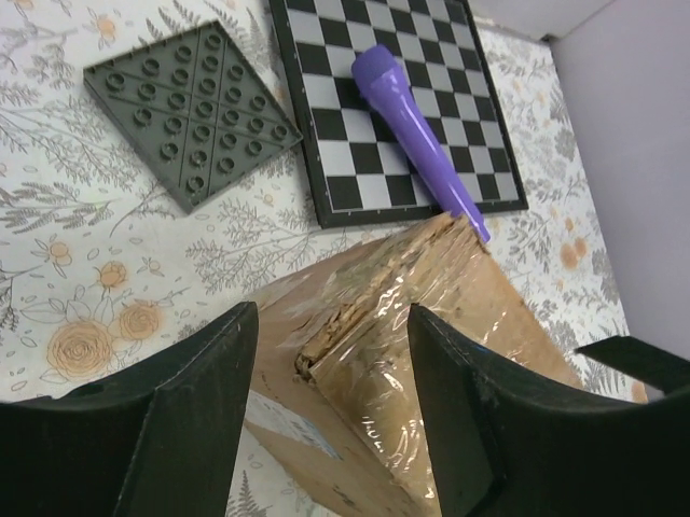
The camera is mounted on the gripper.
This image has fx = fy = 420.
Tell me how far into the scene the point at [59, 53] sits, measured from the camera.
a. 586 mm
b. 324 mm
b

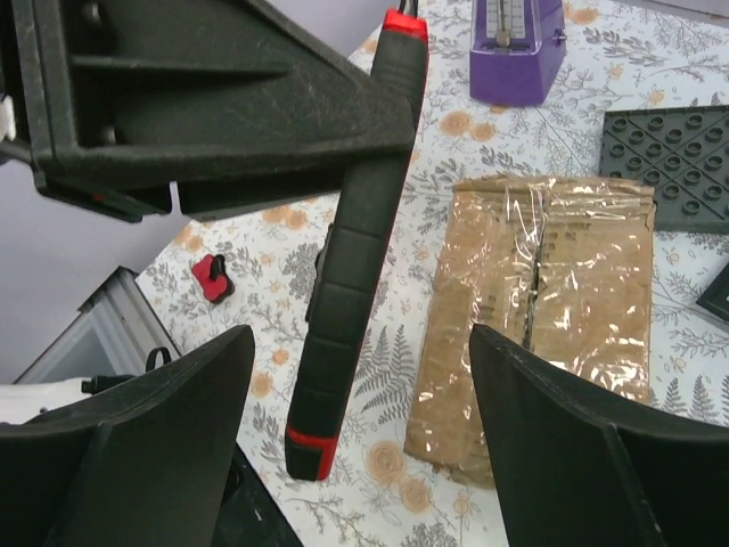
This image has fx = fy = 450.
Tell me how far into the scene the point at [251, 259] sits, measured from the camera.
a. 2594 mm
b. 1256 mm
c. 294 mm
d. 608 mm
d

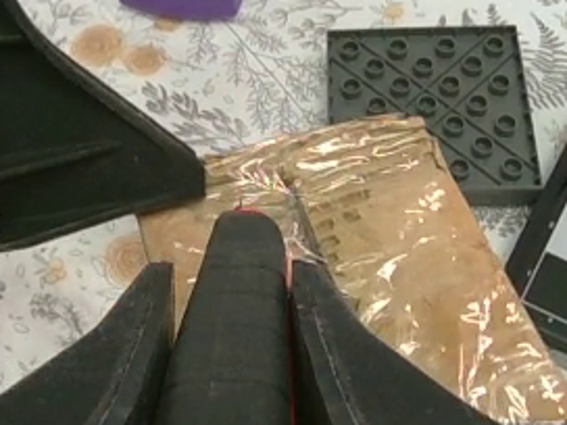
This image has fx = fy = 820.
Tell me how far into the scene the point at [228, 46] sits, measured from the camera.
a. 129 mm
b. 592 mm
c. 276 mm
b

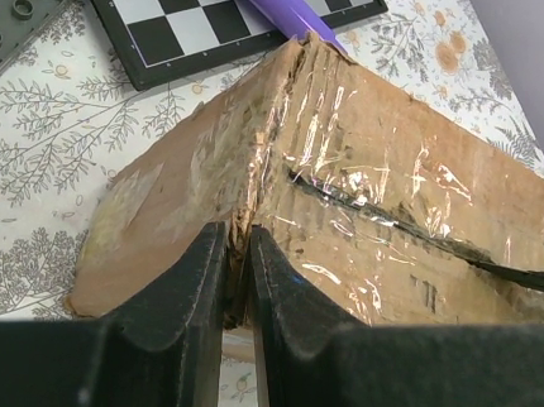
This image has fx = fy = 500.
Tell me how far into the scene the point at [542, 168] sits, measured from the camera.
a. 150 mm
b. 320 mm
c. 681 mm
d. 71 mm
c

